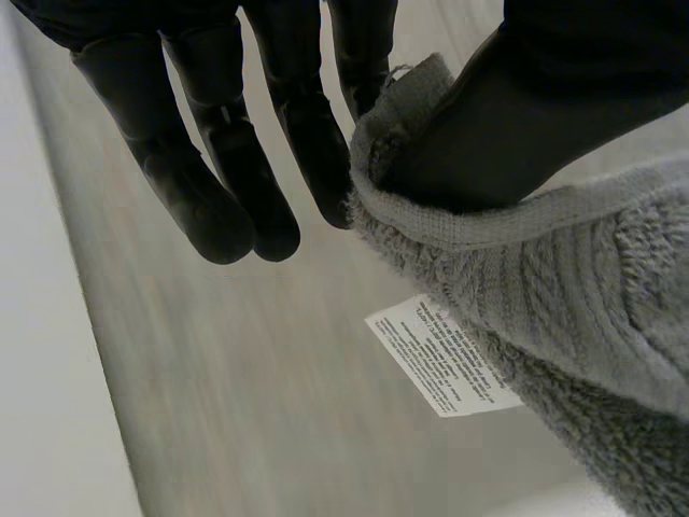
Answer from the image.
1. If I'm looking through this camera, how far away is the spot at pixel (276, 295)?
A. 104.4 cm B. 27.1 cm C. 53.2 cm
C
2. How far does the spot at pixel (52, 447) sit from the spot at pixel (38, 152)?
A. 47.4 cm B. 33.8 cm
B
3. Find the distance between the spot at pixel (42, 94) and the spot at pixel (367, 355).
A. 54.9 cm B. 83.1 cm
A
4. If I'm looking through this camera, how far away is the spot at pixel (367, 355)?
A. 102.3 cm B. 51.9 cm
B
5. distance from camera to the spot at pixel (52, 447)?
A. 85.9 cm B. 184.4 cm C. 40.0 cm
C
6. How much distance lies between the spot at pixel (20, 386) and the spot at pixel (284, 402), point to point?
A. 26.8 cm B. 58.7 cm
A
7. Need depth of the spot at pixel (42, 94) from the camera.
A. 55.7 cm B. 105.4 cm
A
